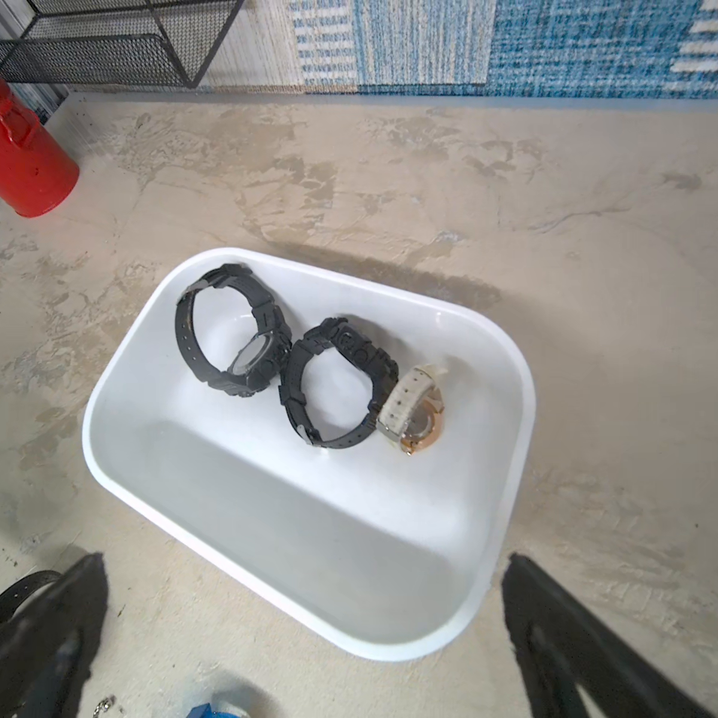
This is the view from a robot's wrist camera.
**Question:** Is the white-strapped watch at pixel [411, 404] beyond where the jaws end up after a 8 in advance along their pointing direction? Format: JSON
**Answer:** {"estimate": false}

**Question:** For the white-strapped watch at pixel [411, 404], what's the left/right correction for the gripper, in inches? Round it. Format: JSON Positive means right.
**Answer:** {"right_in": 2}

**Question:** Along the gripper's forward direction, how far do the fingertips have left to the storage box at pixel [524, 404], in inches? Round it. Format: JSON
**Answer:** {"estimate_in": 4}

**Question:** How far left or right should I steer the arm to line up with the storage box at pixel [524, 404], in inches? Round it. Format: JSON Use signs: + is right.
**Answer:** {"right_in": 4}

